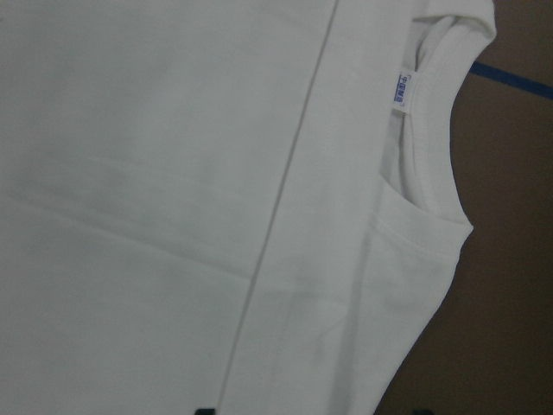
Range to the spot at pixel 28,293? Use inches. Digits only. 7.6
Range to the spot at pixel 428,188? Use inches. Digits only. 9.7
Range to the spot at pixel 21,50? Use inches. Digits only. 8.4
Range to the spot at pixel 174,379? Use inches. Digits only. 7.8
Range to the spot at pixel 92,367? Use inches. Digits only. 7.5
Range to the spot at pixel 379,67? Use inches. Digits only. 10.1
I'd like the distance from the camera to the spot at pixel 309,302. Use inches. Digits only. 8.6
